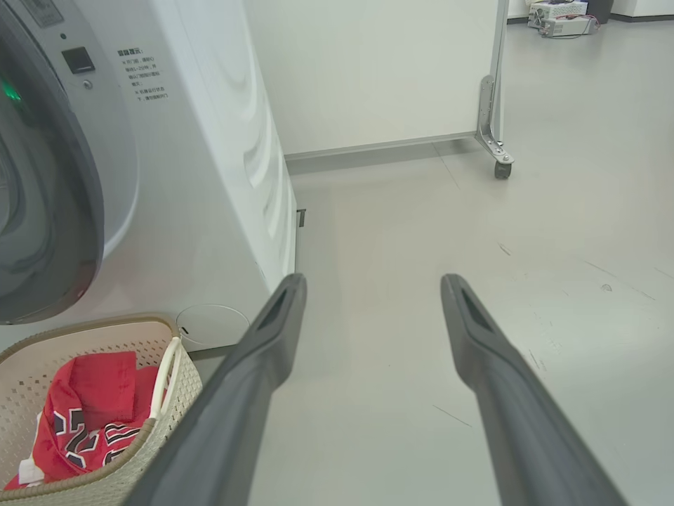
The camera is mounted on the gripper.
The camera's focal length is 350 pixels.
For the spot at (x=370, y=268) and the spot at (x=102, y=445), how much farther from the camera is the first, in meters?
Approximately 0.345 m.
Camera distance of the spot at (x=484, y=255), in meters?
Approximately 0.720 m.
Which is the more distant of the spot at (x=133, y=258) and the spot at (x=419, y=131)?
The spot at (x=419, y=131).
Looking at this photo, is the spot at (x=384, y=143) farther from the camera than the spot at (x=451, y=414)?
Yep.
The spot at (x=419, y=131) to the spot at (x=133, y=258), how far, in meters?
Approximately 0.841 m.
The spot at (x=384, y=143) from the spot at (x=484, y=255), distance, in meters?
Approximately 0.492 m.
Estimate how far the spot at (x=102, y=445) lies from the spot at (x=370, y=268) in the physical scene. I need it in meters.
Approximately 0.531 m.
